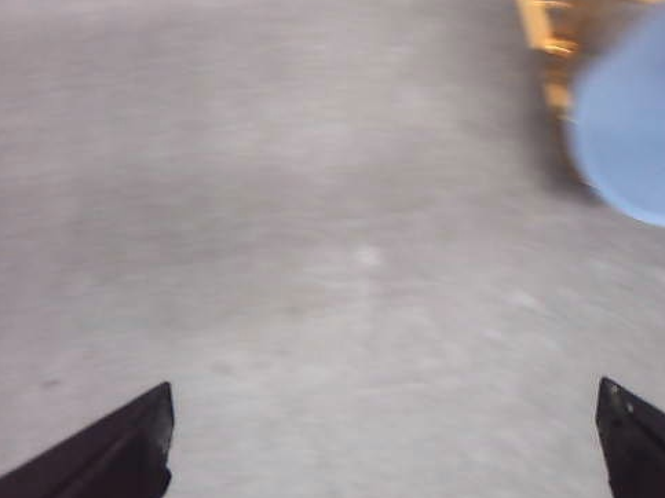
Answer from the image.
Of point (618, 435) and point (0, 83), the one with the larger depth is point (0, 83).
Point (358, 39) sits 32.4 cm from the camera.
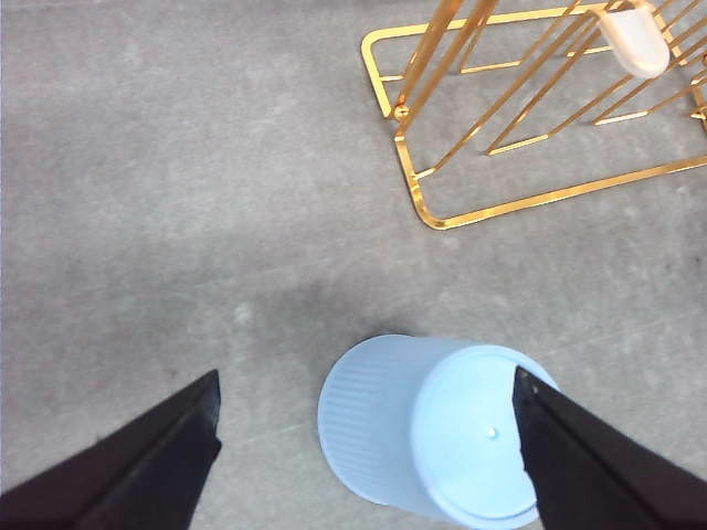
Of point (439, 172) and point (86, 279), the one with the larger depth is point (439, 172).
Point (566, 324) sits 30.3 cm from the camera.
